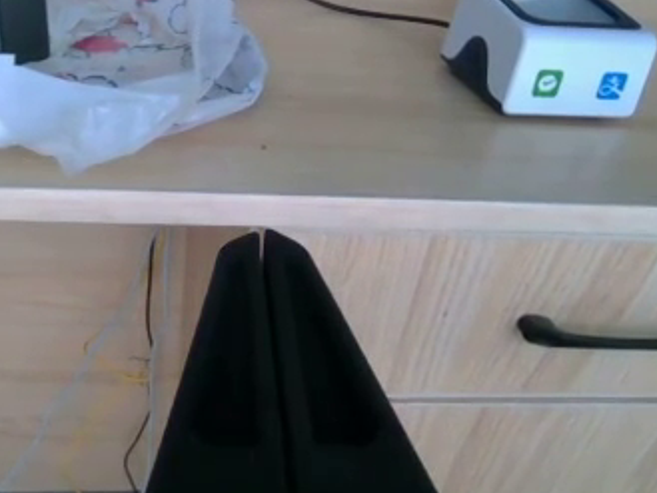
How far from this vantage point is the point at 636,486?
52.8 cm

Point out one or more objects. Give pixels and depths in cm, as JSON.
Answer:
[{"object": "drawers", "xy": [616, 326], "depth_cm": 40.5}]

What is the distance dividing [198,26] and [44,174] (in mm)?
154

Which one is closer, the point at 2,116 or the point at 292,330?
the point at 292,330

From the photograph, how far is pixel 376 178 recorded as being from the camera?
0.344m

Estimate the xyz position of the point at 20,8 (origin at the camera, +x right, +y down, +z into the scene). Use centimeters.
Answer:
(-18.7, -14.5, 37.1)

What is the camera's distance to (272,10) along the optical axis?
568 millimetres

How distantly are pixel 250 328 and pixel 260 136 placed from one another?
29.5cm

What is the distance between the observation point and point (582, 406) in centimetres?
44.8

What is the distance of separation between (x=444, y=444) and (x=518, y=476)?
0.255 ft

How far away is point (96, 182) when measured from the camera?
0.291 m

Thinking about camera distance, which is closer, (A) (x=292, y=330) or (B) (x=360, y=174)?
(A) (x=292, y=330)

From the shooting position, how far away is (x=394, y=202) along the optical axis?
12.83 inches

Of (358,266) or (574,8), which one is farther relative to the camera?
(574,8)

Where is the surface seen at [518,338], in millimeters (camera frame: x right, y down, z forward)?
(105, 53, 391)

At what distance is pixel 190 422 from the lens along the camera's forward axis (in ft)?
0.240

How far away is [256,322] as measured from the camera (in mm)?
87

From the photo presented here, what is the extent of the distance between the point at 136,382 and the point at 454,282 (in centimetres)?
71.5
